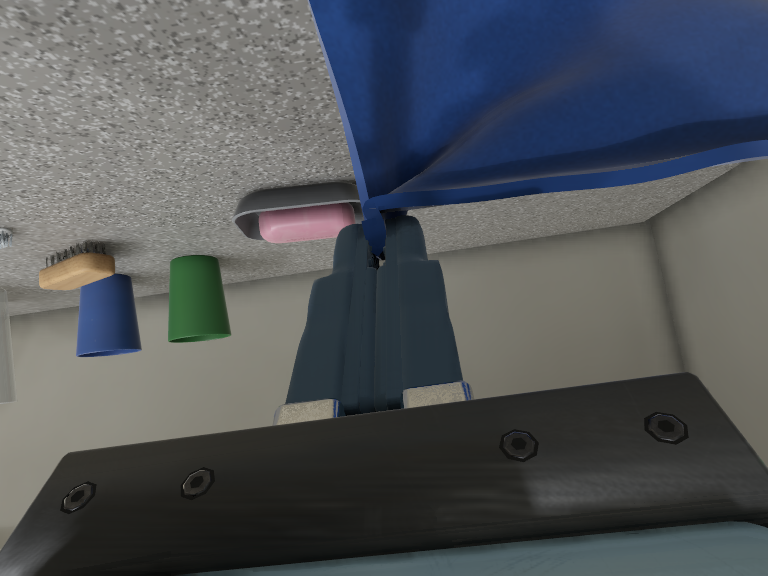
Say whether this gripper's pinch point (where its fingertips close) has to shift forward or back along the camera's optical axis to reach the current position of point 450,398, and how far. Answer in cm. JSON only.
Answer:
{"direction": "back", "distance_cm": 7.5}

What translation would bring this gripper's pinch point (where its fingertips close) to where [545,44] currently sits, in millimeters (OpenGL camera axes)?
(60, 81, -21)

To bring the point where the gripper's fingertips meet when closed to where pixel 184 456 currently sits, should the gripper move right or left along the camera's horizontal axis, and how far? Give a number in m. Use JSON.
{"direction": "left", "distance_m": 0.030}

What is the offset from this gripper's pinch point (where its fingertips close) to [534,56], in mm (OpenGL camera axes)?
(55, 76, -21)

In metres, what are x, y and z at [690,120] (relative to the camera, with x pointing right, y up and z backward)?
(0.099, 0.054, -0.151)

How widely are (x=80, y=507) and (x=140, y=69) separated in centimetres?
23.7

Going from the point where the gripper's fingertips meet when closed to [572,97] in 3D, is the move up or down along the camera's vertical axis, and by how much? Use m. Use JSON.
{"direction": "up", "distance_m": 0.053}

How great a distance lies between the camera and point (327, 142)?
340mm

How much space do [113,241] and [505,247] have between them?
1.783ft

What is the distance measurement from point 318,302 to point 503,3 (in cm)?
13.6

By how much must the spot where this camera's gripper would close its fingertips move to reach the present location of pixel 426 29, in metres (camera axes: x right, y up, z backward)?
(0.014, 0.080, -0.010)

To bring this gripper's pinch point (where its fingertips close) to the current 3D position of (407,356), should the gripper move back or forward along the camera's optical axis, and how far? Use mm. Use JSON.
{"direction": "back", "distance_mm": 63}

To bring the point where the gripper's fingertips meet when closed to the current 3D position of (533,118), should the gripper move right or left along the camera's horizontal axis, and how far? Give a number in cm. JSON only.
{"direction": "right", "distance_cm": 4.9}

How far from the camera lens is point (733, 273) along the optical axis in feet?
1.877

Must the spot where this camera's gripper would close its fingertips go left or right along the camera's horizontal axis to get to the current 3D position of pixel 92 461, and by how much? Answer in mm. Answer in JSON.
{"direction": "left", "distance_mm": 45}

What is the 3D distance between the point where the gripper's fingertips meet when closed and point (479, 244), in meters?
0.603

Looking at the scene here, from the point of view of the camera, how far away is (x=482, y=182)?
0.147 metres

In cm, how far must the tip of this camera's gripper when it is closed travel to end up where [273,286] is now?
63.6

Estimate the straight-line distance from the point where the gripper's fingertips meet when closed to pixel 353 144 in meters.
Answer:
0.039

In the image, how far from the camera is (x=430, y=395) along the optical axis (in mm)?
80
